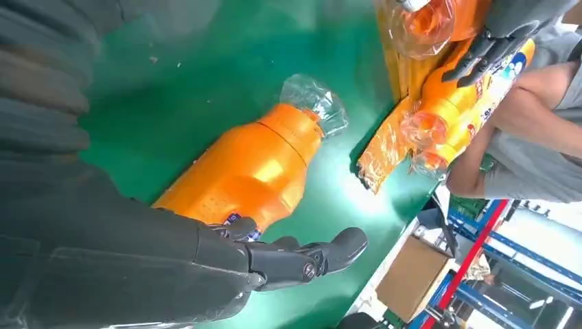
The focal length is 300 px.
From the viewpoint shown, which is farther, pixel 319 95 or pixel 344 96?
pixel 344 96

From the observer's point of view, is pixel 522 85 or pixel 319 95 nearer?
pixel 319 95

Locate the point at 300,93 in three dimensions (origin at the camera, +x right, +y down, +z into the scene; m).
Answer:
(0.008, -0.060, 0.245)

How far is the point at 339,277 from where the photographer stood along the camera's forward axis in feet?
2.161

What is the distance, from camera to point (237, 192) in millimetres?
210

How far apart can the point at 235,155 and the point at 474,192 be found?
0.934 m

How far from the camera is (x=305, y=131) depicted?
0.772 ft

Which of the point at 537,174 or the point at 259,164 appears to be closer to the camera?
the point at 259,164

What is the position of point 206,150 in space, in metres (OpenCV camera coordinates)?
(-0.072, -0.013, 0.251)

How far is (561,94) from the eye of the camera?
24.89 inches

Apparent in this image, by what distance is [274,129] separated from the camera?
0.226m

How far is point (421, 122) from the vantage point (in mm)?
469

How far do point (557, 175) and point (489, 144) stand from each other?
17.3 centimetres

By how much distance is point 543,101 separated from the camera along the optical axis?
65.7 centimetres

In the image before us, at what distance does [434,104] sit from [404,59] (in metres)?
0.096

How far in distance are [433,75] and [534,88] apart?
372 mm

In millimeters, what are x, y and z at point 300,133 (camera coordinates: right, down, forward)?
(8, -26, 233)

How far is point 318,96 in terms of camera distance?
0.241m

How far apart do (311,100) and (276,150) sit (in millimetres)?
55

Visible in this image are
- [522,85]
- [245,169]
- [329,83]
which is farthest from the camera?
[522,85]

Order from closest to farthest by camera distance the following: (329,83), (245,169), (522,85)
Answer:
(245,169), (329,83), (522,85)

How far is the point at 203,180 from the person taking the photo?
0.683 feet
